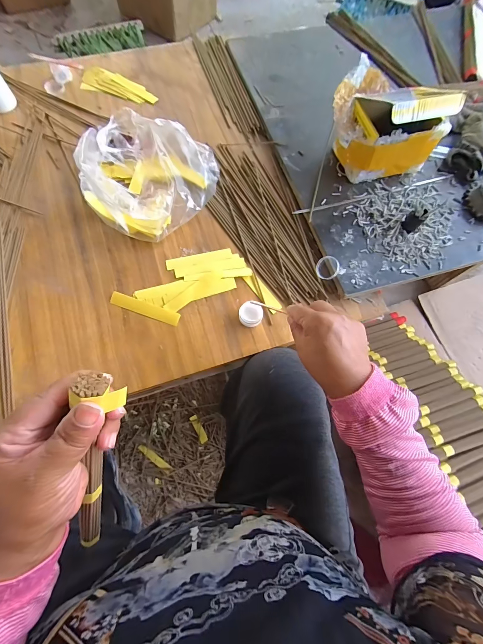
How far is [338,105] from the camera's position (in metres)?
0.506

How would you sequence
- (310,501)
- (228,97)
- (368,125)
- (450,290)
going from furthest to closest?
(450,290) > (228,97) > (368,125) > (310,501)

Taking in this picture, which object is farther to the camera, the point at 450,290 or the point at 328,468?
the point at 450,290

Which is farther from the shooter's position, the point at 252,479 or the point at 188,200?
the point at 188,200

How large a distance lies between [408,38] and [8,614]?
1174 mm

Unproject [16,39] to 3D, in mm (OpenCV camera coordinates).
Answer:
(-1047, -1315, 1313)

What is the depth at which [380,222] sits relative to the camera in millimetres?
497

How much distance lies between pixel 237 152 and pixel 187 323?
1.223ft

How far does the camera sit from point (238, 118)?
1.943 ft

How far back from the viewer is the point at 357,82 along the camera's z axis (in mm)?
496

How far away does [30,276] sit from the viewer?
449mm

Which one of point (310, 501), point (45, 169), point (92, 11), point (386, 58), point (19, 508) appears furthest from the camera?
point (92, 11)

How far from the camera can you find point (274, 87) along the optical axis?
61.6cm

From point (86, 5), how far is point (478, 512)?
2534 millimetres

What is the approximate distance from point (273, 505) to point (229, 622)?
202 millimetres

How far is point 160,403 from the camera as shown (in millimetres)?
798

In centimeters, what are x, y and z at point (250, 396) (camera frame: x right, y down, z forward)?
(1.3, 10.6, 40.1)

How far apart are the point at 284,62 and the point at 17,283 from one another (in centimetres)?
73.4

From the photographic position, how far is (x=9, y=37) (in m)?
1.316

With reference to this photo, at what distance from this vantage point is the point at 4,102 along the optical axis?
55.4 cm

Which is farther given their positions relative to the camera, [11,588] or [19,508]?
[11,588]

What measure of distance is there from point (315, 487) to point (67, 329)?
16.59 inches

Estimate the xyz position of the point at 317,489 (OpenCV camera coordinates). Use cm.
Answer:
(10.0, 22.1, 37.3)
